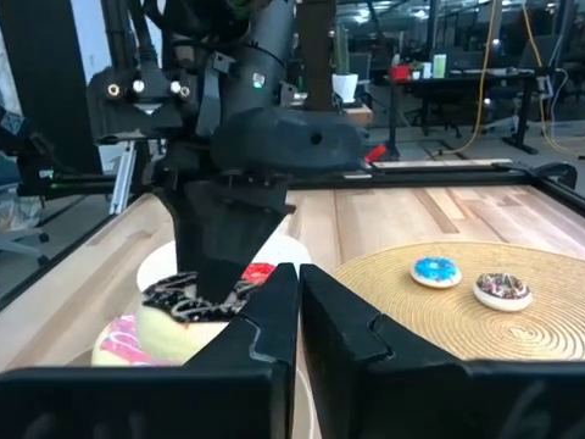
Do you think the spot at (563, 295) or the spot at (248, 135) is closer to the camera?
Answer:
the spot at (248, 135)
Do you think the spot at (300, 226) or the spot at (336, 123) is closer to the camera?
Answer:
the spot at (336, 123)
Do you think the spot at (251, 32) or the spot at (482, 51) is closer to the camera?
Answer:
the spot at (251, 32)
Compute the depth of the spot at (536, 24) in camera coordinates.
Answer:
393 cm
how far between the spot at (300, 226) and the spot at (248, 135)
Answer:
44 cm
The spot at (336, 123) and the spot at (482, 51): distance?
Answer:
444 cm
